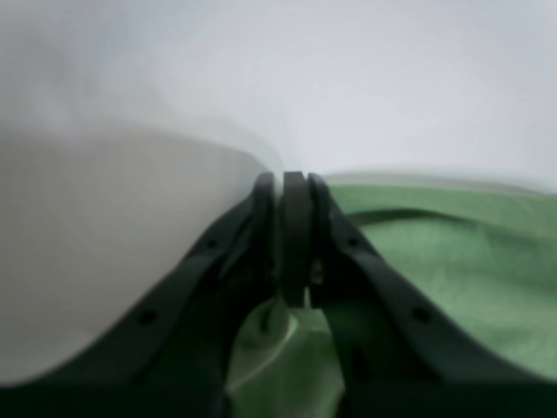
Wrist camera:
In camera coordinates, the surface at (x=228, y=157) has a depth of 4.6 inches.
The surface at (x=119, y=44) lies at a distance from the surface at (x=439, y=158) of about 5.2 inches.
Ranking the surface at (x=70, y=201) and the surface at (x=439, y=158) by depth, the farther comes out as the surface at (x=439, y=158).
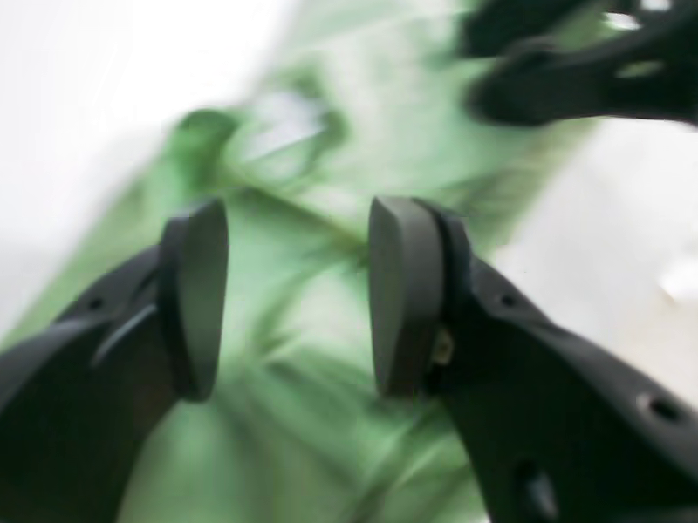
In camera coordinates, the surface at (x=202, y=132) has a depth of 8.4 inches.
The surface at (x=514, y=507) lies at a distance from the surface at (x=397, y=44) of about 9.2 inches.
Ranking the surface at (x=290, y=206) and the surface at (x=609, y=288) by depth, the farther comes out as the surface at (x=609, y=288).
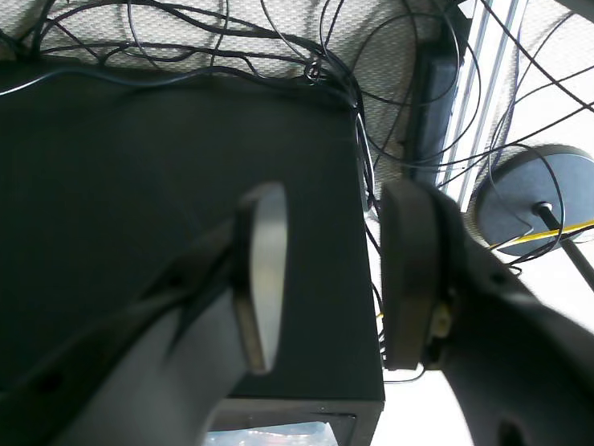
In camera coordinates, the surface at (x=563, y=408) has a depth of 2.3 inches.
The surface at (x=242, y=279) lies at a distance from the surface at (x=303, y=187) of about 13.0 inches.
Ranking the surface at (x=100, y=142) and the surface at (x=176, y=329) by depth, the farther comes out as the surface at (x=100, y=142).
